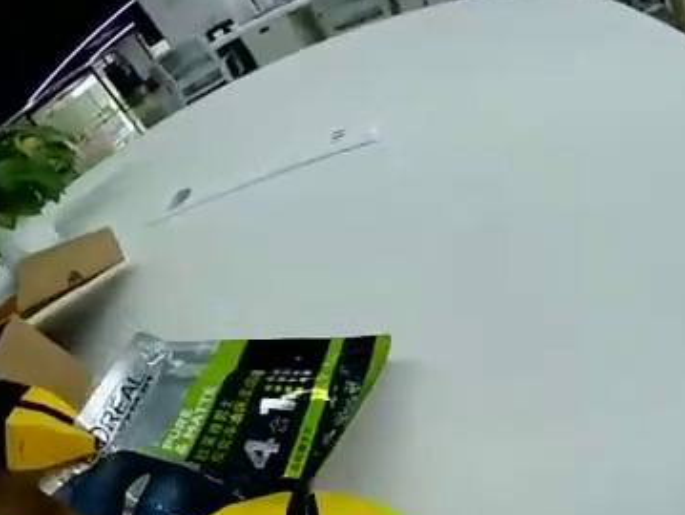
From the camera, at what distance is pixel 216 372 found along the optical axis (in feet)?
0.590

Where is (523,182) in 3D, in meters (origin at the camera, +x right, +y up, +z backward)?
(0.115, 0.051, -0.235)

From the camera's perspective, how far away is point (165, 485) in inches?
5.31

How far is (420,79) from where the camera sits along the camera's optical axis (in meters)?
0.418

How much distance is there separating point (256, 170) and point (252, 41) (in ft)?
9.177

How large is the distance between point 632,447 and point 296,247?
9.21 inches

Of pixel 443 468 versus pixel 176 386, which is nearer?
pixel 443 468

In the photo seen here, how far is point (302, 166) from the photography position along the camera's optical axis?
36.9 cm

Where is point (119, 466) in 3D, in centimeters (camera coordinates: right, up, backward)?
(-10.1, -9.3, -14.4)

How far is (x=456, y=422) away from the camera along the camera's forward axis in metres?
0.149

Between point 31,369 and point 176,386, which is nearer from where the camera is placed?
point 176,386

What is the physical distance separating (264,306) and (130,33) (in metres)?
5.956

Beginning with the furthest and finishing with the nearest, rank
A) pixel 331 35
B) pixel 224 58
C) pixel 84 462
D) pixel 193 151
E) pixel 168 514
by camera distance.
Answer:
pixel 224 58
pixel 331 35
pixel 193 151
pixel 84 462
pixel 168 514

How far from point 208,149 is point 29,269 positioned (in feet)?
1.154

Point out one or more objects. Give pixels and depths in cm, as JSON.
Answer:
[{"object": "potted plant", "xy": [4, 191], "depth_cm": 51.3}, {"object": "pouch", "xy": [243, 420], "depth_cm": 15.4}, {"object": "shoe box", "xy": [42, 271], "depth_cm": 25.7}]

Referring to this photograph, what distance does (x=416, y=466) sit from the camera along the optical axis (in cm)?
14.2

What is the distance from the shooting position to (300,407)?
15.1 centimetres

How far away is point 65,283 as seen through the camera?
11.10 inches
